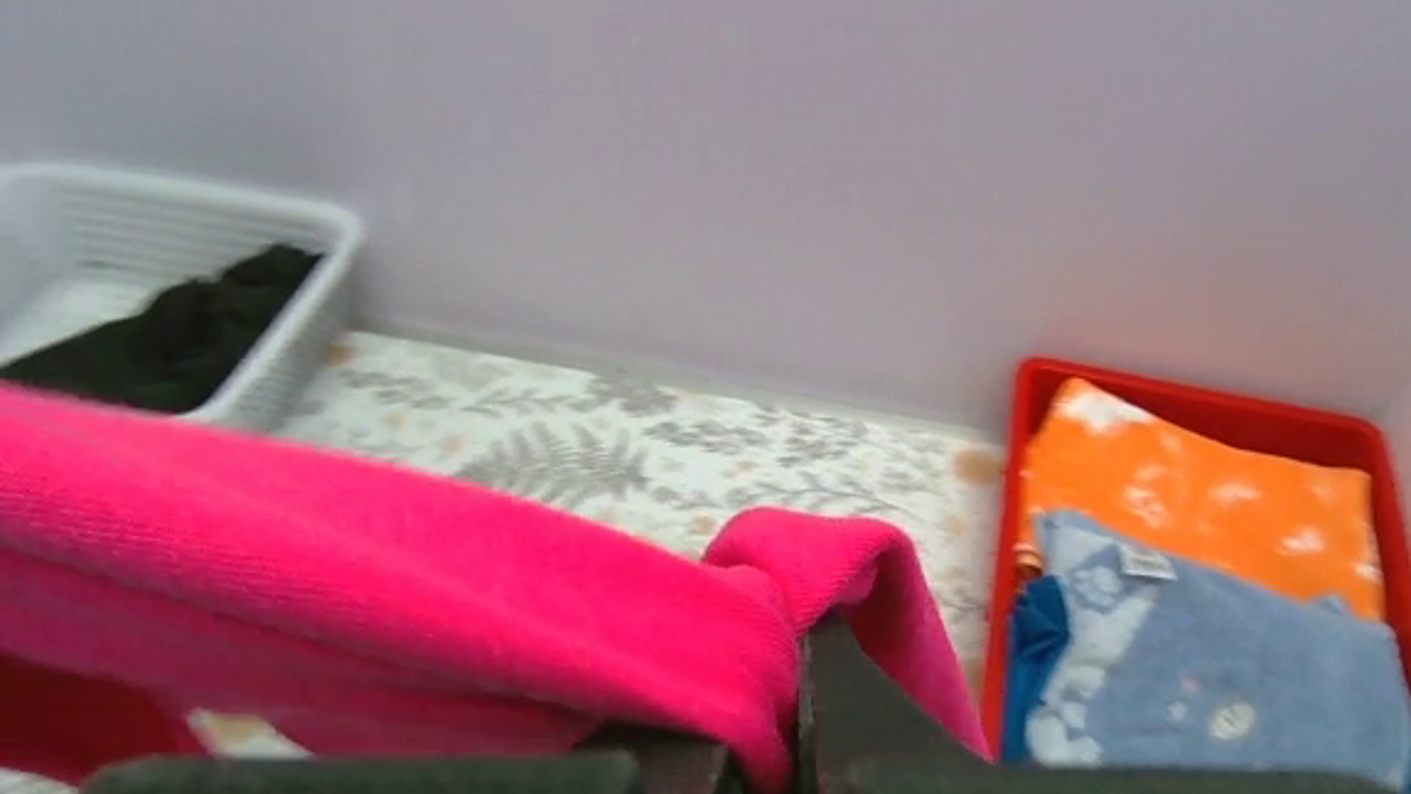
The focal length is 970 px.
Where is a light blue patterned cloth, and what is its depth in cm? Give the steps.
Pixel: (1193, 667)
Edges: (1070, 638), (1396, 659)
Apparent size = √((1396 − 1070)² + (659 − 638)²) = 327 px
Real size ≈ 21.5 cm
Distance from the camera = focal length × real size ÷ apparent size = 970 × 21.5 ÷ 327 = 63.8 cm
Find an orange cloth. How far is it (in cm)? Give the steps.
Pixel: (1274, 519)
Edges: (1024, 470), (1367, 519)
Apparent size = √((1367 − 1024)² + (519 − 470)²) = 346 px
Real size ≈ 25.3 cm
Distance from the camera = focal length × real size ÷ apparent size = 970 × 25.3 ÷ 346 = 70.9 cm
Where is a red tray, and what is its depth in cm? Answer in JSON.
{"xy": [1247, 421], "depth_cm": 76.9}
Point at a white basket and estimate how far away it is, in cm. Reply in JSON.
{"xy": [94, 237], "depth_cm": 87.2}
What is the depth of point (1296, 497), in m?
0.731
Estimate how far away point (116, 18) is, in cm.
73.1
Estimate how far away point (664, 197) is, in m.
0.750
